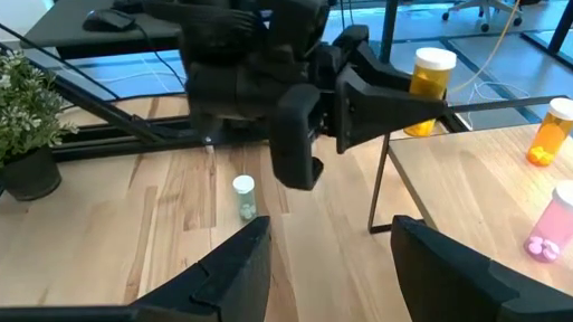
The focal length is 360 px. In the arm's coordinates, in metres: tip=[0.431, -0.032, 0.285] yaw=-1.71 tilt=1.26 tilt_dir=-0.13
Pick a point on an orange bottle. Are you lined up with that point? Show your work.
Orange bottle: at (565, 112)
Where the gripper would land if lowered straight down: below the image
Error right in the image ~ 0.220 m
Error up in the image ~ 0.207 m
Image right, in the arm's axes = (cos(yaw), sin(yaw)) = (cos(-1.71), sin(-1.71)) = (-0.139, -0.990)
Image up, in the arm's axes = (-sin(yaw), cos(yaw)) = (0.990, -0.139)
Move = error right * image right + error up * image up = 0.220 * (-0.139, -0.990) + 0.207 * (0.990, -0.139) = (0.174, -0.247) m
Target = tip + move = (0.431, -0.032) + (0.174, -0.247) = (0.605, -0.279) m
Distance to move = sqrt(0.174**2 + (-0.247)**2) = 0.302 m
Lined up (within 0.02 m)? 0.302 >= 0.02, so no
